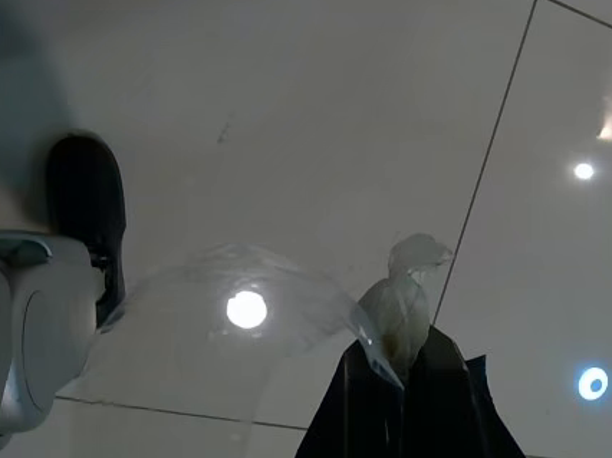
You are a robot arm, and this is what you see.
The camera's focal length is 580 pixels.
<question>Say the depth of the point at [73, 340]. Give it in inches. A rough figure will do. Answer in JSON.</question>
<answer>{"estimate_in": 13}</answer>
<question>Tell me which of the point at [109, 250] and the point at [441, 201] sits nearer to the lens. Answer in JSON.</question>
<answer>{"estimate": "point at [109, 250]"}</answer>
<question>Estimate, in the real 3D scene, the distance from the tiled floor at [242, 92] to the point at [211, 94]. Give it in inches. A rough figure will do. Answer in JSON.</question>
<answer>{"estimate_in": 1}</answer>
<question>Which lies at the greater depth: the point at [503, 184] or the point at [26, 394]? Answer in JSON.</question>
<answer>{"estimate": "point at [503, 184]"}</answer>
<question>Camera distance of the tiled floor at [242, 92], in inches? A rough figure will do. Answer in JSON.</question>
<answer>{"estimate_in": 23}</answer>
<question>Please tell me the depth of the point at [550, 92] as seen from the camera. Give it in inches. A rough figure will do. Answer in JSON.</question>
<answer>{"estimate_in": 27}</answer>
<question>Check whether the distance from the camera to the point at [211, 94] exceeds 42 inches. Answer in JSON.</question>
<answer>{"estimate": false}</answer>
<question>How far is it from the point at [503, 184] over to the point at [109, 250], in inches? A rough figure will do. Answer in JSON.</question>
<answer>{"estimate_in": 18}</answer>
